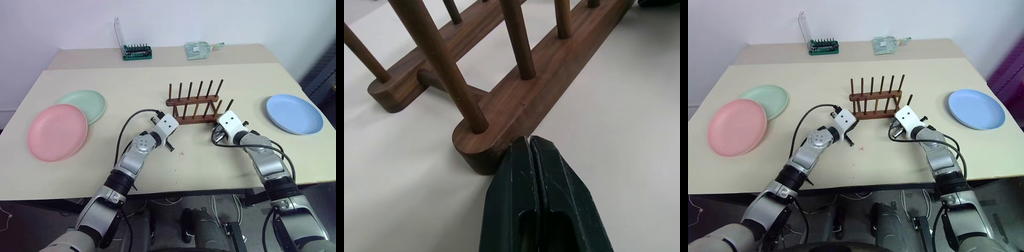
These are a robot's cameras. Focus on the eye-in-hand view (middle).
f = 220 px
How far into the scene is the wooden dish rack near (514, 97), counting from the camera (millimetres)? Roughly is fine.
106
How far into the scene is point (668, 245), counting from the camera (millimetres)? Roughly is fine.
72
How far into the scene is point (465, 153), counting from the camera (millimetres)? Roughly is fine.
91
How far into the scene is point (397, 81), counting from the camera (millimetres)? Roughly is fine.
150
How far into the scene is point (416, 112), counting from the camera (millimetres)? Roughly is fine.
149
